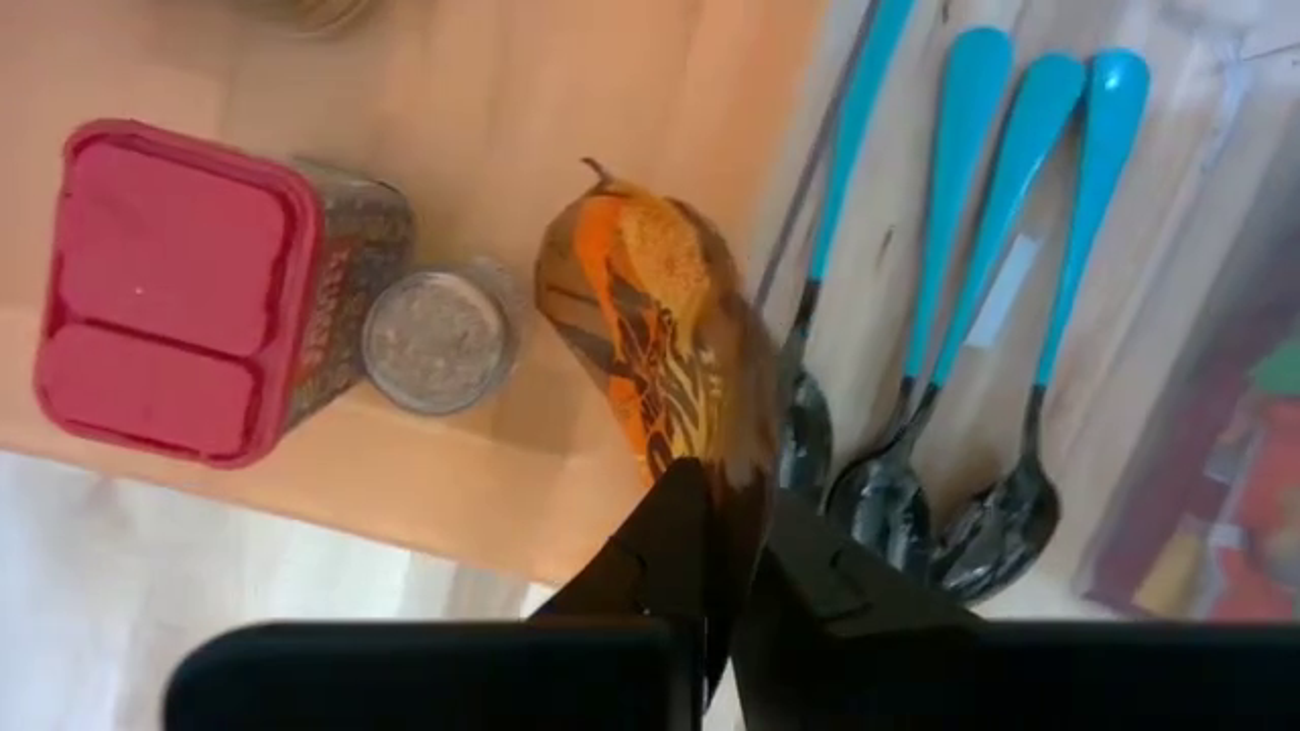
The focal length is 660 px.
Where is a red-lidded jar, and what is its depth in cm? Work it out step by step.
Position in the image: (183, 285)
Edges: (174, 457), (247, 155)
Size in pixels = sqrt((247 - 174)^2 + (457 - 155)^2) = 311 px
Physical size ≈ 6.3 cm
Depth = focal length * physical size / size in pixels = 660 * 6.3 / 311 = 13.4 cm
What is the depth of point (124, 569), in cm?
22.3
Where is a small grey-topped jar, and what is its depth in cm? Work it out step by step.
Position in the image: (437, 338)
Edges: (364, 352), (517, 329)
Size in pixels = sqrt((517 - 364)^2 + (352 - 329)^2) = 155 px
Physical size ≈ 3.7 cm
Depth = focal length * physical size / size in pixels = 660 * 3.7 / 155 = 15.8 cm
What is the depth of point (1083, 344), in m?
0.237
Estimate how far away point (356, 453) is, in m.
0.221
